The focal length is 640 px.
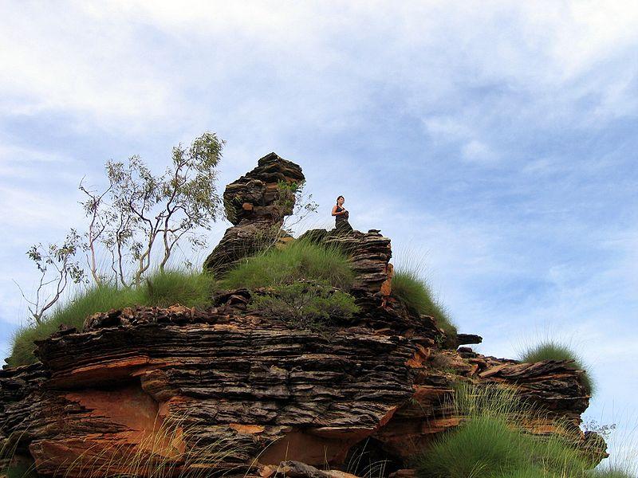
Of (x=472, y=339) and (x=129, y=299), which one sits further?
(x=472, y=339)

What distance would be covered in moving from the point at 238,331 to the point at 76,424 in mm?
2928

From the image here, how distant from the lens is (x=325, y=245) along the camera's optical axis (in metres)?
15.4

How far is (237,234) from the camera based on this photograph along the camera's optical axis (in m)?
16.8

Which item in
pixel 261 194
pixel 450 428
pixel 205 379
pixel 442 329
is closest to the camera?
pixel 205 379

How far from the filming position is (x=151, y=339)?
1039 cm

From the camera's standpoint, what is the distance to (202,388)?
1001 cm

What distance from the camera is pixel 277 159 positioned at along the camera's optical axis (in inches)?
750

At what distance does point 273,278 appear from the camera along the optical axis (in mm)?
13430

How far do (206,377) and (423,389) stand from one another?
4.58 meters

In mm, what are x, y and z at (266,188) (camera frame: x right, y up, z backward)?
(-1528, 1481, -18688)

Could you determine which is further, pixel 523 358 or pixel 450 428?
pixel 523 358

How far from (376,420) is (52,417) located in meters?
5.33

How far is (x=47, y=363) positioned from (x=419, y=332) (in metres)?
7.20

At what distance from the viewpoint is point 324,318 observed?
11.9 metres

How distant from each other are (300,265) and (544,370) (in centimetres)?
617

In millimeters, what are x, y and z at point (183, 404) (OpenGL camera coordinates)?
(-2074, -2539, -9805)

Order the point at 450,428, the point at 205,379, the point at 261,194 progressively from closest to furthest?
1. the point at 205,379
2. the point at 450,428
3. the point at 261,194

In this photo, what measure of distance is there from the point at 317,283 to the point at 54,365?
16.3 ft

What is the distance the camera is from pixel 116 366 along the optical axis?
401 inches

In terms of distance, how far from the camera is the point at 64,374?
10570mm

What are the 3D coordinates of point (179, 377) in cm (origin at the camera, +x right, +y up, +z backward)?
(-219, -217, -1004)

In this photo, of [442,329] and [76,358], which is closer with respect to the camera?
[76,358]
